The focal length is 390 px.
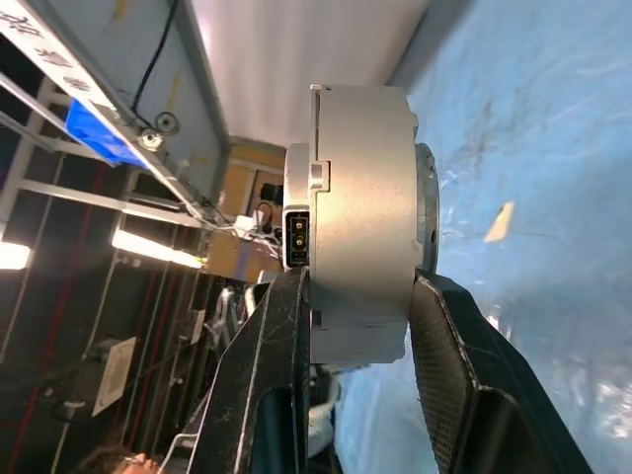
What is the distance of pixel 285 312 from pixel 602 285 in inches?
6.00

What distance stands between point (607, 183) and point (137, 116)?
576mm

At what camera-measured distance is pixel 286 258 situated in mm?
107

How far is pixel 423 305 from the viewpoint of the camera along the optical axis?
8.6cm

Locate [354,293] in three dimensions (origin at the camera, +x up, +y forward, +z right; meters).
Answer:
(-0.014, 0.095, 0.010)

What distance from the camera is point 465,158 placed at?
0.324 meters

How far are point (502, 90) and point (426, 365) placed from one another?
271 mm

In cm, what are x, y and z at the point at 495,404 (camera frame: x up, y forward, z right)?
(-2.6, 6.0, 2.9)

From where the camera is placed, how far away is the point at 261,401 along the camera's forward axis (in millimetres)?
60

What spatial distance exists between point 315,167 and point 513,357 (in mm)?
59

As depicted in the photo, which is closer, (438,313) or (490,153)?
(438,313)

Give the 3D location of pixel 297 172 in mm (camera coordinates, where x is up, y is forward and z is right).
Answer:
(18, 108, -4)

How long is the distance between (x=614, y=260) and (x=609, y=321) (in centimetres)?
2.5

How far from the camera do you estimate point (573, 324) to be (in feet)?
0.559

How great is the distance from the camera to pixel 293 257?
4.17 inches

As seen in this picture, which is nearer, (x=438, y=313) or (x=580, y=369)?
(x=438, y=313)

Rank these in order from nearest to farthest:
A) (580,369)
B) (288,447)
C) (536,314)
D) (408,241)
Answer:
(288,447) → (408,241) → (580,369) → (536,314)

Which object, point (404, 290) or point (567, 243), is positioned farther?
point (567, 243)

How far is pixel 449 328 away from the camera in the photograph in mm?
72

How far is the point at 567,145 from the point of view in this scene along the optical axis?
0.658 ft

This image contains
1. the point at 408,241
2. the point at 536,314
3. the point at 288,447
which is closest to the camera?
the point at 288,447

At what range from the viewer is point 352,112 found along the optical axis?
102 millimetres

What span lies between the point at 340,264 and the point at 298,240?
1.7 cm
